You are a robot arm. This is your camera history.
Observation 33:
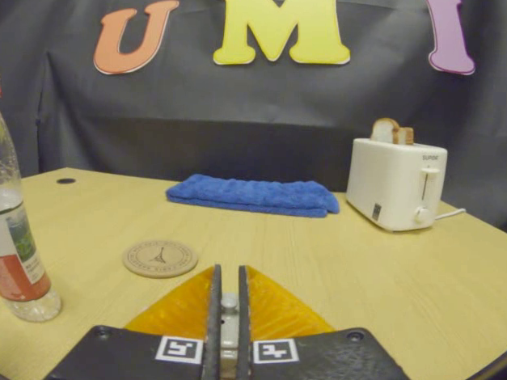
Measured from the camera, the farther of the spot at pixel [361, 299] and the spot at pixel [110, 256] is the spot at pixel [110, 256].
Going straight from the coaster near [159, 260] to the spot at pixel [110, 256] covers 6.7 cm.
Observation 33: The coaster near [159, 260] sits 29.7 cm from the camera.
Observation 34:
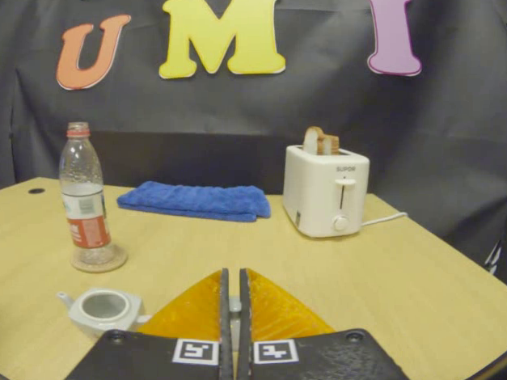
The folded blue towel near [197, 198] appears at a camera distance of 65.7 cm.
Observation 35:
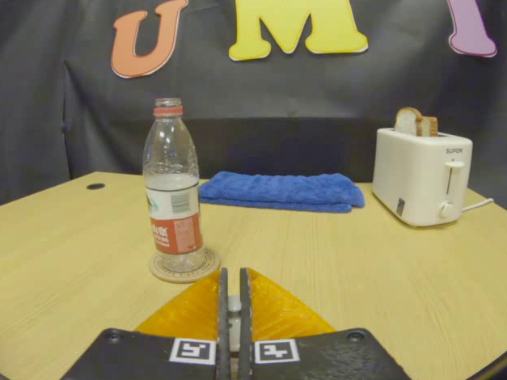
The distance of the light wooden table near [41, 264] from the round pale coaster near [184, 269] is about 22.7 cm.
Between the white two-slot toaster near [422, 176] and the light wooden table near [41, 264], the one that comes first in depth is the light wooden table.
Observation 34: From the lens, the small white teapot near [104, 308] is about 19.8 cm away.
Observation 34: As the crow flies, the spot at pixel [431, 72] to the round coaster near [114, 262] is 85.0 cm.
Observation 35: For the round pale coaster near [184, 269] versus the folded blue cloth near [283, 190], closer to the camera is the round pale coaster.
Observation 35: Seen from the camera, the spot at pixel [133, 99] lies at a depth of 74.0 cm.
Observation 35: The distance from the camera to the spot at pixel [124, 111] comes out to 76.2 cm.
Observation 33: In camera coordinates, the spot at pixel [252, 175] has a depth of 72.1 cm.
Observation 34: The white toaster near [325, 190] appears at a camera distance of 45.5 cm.
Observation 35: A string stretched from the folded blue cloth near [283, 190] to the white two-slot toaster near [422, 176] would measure 30.1 cm.
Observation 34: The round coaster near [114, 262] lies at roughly 35.3 cm from the camera.
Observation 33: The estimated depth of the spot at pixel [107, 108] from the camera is 71.9 cm.
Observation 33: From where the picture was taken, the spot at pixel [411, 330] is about 18.2 cm away.
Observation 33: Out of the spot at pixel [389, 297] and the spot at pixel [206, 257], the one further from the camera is the spot at pixel [206, 257].
